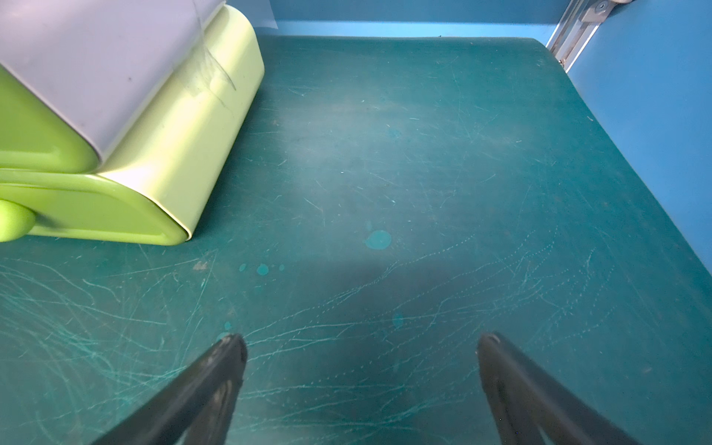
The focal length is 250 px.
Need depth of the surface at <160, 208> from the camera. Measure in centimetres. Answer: 15.5 centimetres.
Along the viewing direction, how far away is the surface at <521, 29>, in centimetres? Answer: 37.1 centimetres.
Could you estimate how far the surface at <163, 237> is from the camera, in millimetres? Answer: 177 millimetres.
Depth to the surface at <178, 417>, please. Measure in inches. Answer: 2.5 inches.
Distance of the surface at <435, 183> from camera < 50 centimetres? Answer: Yep.
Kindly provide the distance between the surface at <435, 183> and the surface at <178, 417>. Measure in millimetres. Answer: 213 millimetres.
